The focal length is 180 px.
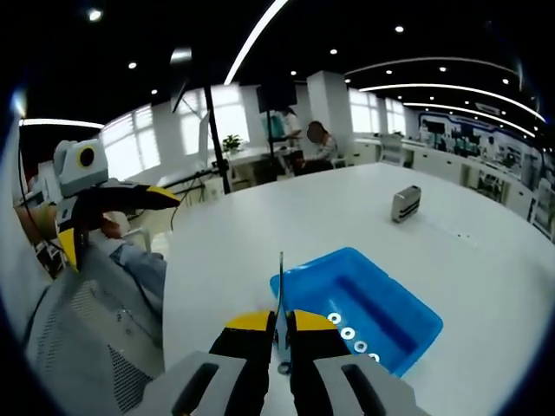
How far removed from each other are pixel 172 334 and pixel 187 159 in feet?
13.938

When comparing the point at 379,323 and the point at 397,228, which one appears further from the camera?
the point at 397,228

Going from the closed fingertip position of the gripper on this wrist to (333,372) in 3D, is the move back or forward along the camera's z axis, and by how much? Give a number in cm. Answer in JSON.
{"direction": "back", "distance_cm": 8.1}

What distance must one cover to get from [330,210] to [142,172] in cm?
440.9

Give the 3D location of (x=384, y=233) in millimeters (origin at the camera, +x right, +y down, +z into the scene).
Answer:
(217, 23, 335)

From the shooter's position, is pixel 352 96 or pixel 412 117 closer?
pixel 352 96

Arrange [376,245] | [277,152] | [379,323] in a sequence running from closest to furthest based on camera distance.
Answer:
[379,323] < [376,245] < [277,152]

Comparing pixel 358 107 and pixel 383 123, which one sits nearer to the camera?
pixel 358 107

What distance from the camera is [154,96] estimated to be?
2.662 meters

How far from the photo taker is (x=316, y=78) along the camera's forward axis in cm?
309.8

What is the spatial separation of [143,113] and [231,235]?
14.757ft

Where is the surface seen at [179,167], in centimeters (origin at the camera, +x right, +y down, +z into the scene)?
(-229.2, -124.6, 358.8)

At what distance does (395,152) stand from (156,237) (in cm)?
368.3

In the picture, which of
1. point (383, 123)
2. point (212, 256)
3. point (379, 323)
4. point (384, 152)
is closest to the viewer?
point (379, 323)

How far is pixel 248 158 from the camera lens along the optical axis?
2.013m

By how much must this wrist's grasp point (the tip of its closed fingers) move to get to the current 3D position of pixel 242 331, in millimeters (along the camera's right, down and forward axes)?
(-21, -12, -53)

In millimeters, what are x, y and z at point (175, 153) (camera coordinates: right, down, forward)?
(-2347, -1547, 3440)

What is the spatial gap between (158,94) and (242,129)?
233.4cm

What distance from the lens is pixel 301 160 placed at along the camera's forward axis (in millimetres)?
2333

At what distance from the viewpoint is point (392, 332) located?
0.152 meters

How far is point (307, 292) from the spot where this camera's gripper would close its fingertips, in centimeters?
11.0

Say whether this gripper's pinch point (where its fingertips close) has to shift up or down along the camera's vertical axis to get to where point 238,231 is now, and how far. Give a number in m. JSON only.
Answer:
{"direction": "up", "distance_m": 0.040}

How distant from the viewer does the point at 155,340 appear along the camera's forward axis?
6.73 inches

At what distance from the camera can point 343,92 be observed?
318.1cm

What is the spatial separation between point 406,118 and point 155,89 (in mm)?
7946

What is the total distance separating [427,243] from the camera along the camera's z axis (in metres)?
0.279

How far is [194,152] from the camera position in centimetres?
362.6
